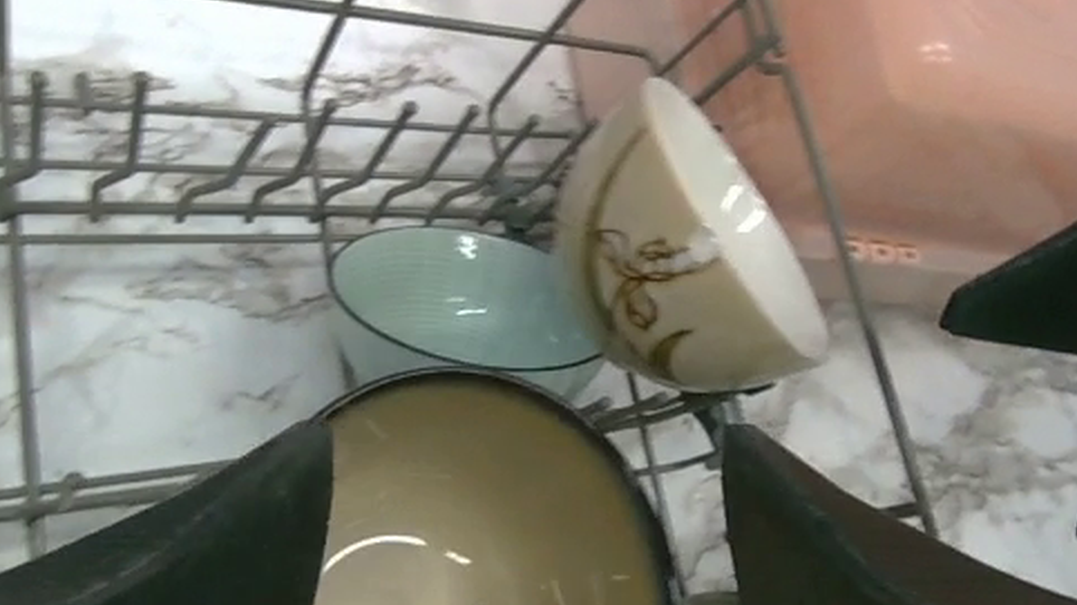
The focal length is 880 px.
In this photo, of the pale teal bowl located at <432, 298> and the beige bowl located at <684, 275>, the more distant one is the pale teal bowl.
